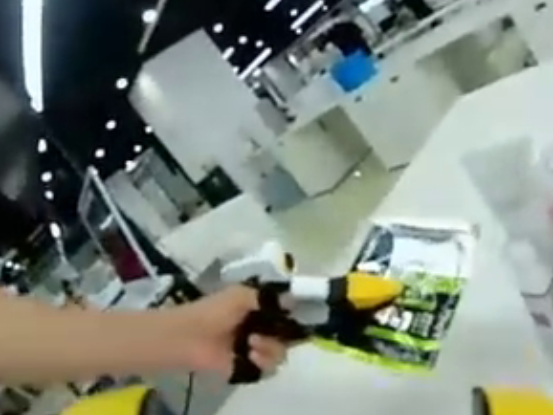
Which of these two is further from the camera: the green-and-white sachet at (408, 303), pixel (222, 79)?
pixel (222, 79)

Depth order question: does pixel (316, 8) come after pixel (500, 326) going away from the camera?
yes

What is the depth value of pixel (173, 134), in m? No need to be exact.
4.8 m

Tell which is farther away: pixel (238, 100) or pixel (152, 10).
pixel (238, 100)

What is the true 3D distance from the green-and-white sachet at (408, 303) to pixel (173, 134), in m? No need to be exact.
4.8 m

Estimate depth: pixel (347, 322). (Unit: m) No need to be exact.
0.3 m

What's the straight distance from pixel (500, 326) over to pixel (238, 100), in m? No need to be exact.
4.7 m

